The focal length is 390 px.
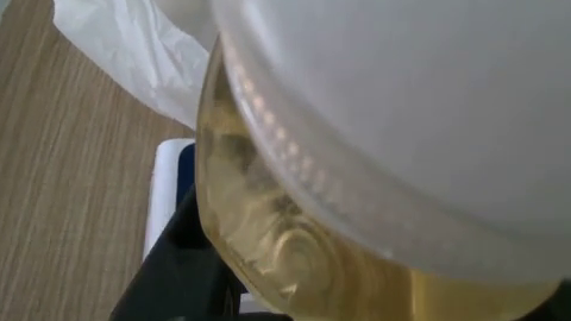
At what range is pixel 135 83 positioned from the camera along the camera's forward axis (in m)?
0.265

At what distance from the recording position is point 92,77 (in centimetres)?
28.6

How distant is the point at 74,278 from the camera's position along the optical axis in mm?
216

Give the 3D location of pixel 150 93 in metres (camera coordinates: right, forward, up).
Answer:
(-0.086, 0.257, 0.044)

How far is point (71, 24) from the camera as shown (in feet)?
0.874

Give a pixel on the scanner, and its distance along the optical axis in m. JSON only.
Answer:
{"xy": [169, 193], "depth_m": 0.210}

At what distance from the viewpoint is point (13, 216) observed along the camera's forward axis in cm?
22.6

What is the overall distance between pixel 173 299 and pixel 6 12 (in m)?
0.315

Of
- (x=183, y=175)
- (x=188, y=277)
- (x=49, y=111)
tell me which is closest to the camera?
(x=188, y=277)

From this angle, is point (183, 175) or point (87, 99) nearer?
point (183, 175)

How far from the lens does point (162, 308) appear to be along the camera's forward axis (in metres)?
0.073

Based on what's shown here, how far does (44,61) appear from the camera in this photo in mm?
282

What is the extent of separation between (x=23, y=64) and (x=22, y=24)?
1.54 inches

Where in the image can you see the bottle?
(328,257)

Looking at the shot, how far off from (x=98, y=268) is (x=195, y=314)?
6.90 inches

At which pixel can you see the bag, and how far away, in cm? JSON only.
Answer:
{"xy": [126, 18], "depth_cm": 24.1}

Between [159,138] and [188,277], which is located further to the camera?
[159,138]

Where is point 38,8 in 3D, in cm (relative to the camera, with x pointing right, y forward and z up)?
(-18.5, 30.3, 11.5)

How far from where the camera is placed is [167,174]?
214 millimetres

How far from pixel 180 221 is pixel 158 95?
176 millimetres
